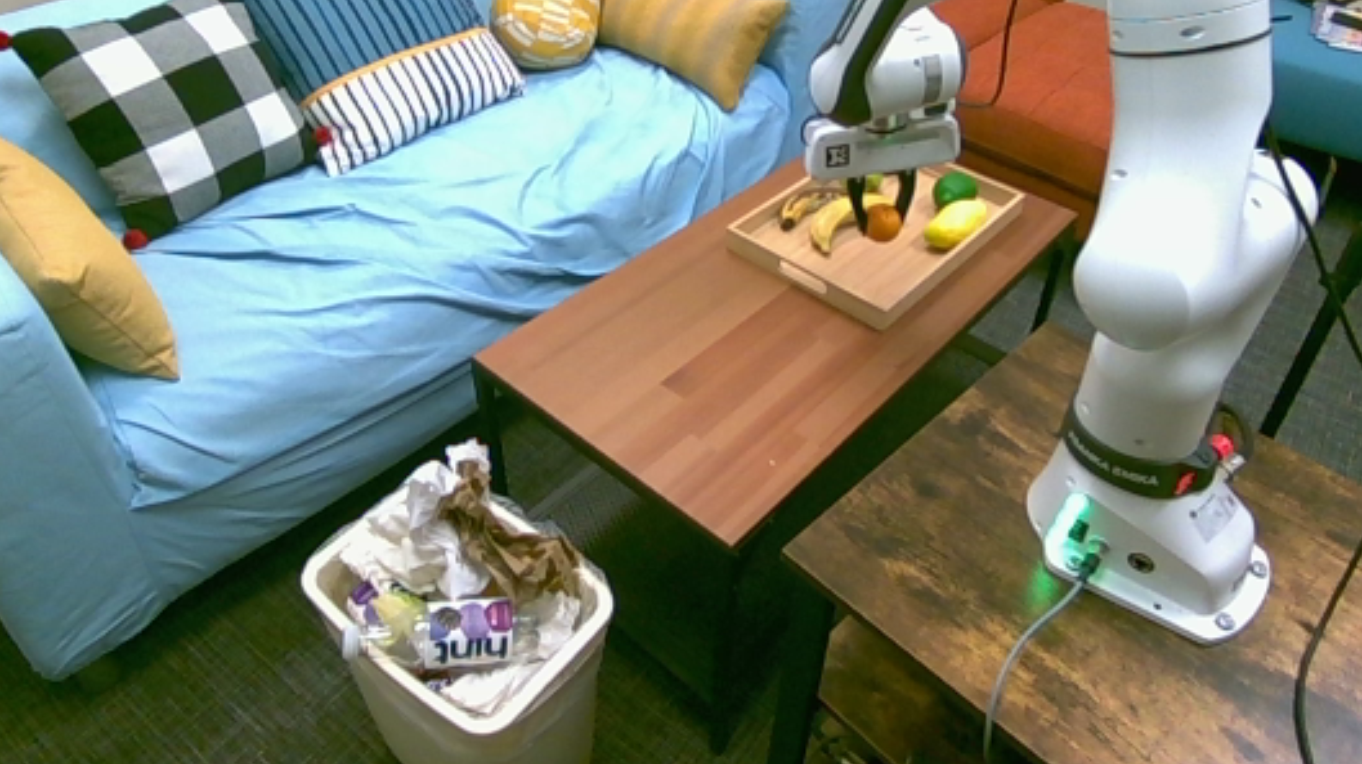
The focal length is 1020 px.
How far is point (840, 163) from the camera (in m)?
1.313
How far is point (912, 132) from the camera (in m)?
1.305
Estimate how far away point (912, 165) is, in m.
1.328
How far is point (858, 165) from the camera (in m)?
1.318
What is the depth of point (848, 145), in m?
1.304
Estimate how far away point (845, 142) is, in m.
1.302
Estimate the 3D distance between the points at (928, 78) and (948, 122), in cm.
17.3
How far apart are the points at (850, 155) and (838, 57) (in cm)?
22.3
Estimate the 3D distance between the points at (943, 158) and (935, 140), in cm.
3.0
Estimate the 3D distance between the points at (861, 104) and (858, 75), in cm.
3.7
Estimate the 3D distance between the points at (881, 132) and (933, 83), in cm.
15.3
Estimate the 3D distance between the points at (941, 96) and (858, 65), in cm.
13.3
